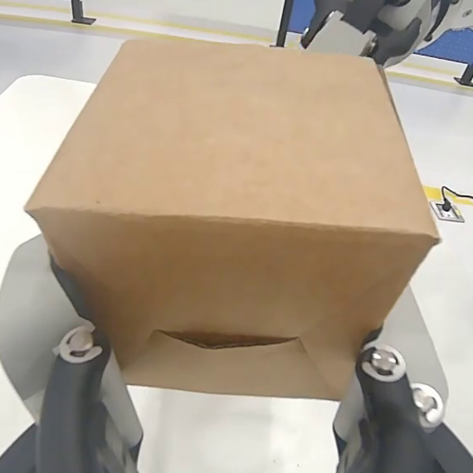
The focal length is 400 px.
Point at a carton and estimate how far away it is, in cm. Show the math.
Pixel: (232, 207)
Endpoints: (28, 201), (438, 237)
Size in pixels = √((438 − 28)² + (237 − 201)²) = 412 px
Physical size ≈ 8.0 cm
Depth = focal length × physical size ÷ size in pixels = 400 × 8.0 ÷ 412 = 7.8 cm
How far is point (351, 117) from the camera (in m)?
0.10
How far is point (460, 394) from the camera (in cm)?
31.9
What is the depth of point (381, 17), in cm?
16.8
